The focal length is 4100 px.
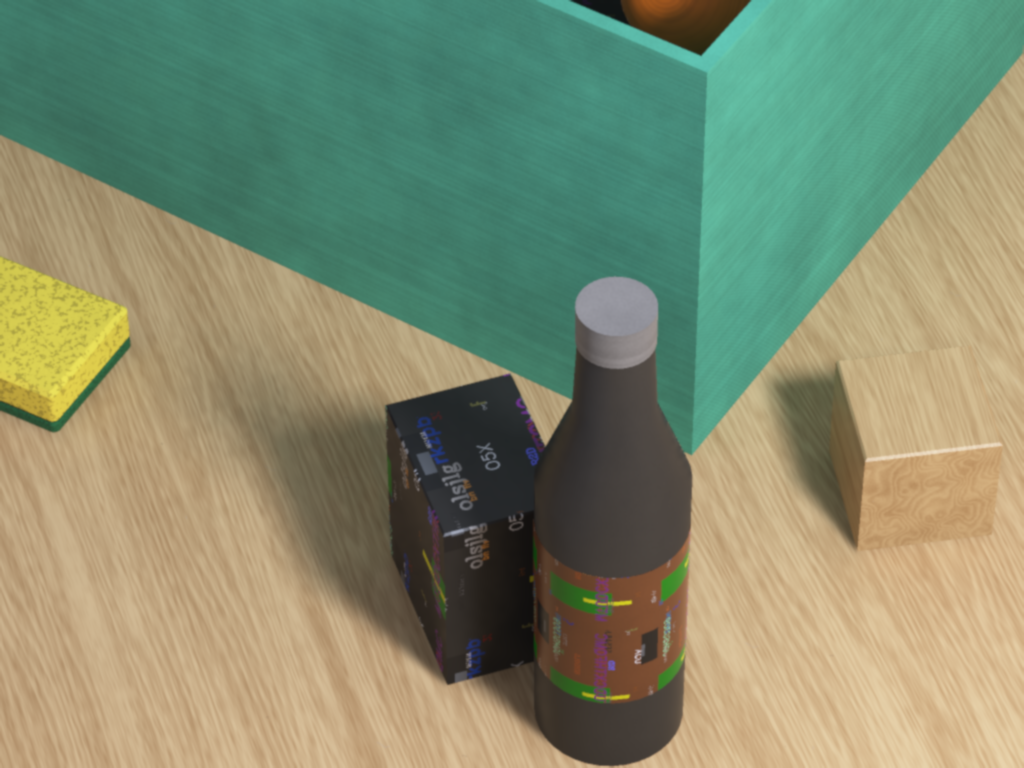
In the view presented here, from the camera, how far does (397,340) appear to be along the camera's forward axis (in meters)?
1.79

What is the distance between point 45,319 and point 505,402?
0.781 ft

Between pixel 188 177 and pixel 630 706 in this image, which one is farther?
pixel 188 177

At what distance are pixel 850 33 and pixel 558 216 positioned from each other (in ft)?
0.47

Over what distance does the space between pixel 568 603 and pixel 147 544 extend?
22.7 centimetres

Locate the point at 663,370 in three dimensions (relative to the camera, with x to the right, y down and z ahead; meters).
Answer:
(0.063, -0.006, 1.717)

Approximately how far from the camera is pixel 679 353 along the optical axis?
1.70 meters

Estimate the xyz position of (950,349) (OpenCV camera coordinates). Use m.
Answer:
(0.182, -0.014, 1.706)

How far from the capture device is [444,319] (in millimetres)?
1780

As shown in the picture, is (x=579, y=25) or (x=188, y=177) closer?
(x=579, y=25)

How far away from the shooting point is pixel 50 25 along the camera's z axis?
5.921 ft

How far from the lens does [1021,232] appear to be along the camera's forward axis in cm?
183.5

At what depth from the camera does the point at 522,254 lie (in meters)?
1.72

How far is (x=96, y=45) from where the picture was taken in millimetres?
1795

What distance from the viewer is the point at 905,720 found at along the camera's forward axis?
1.65 meters

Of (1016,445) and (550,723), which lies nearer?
(550,723)

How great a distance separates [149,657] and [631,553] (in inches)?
9.38
